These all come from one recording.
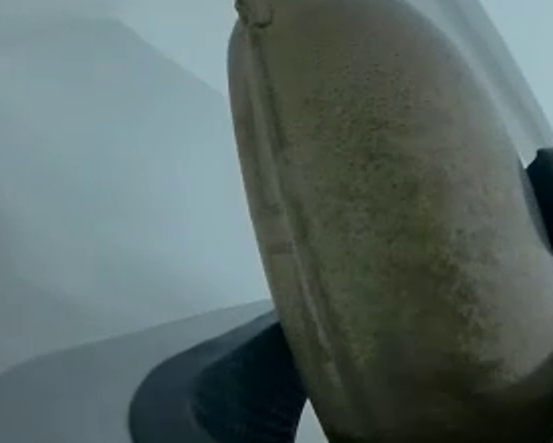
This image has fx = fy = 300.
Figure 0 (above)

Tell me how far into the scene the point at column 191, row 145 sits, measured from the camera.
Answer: approx. 0.975 m
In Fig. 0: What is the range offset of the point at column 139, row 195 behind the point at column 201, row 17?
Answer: approx. 0.296 m
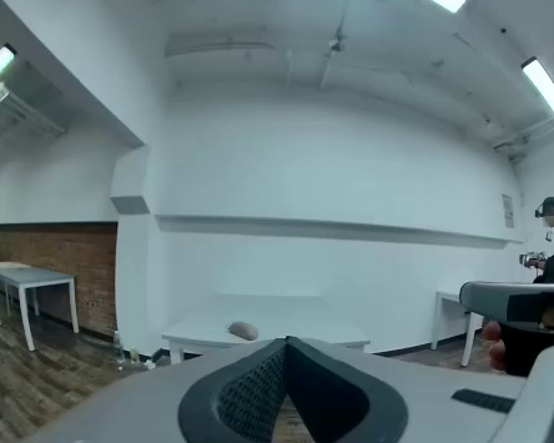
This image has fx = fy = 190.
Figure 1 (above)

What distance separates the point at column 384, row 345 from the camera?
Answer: approx. 1.680 m
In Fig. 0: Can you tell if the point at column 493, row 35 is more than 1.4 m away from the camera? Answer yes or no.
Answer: no
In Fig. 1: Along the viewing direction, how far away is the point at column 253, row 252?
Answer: approx. 1.799 m
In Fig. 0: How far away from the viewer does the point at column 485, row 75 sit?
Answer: approx. 0.864 m
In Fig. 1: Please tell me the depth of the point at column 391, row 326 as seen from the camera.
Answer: approx. 1.716 m
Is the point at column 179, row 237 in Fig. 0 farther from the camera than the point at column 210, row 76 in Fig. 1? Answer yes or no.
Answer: no
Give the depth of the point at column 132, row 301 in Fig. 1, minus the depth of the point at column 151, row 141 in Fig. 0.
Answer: 0.528 m
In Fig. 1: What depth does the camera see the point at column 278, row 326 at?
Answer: approx. 0.968 m
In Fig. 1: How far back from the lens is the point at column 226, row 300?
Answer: approx. 1.466 m
